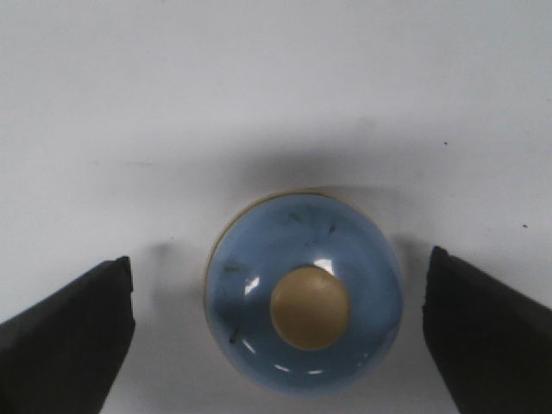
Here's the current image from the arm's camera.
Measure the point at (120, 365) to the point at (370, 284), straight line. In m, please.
0.066 m.

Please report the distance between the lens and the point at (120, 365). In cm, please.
10.8 cm.

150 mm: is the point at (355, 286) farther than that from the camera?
No.

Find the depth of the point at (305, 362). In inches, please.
4.2 in.

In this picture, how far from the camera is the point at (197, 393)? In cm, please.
14.2 cm.

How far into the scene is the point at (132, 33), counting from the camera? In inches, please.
5.9 in.

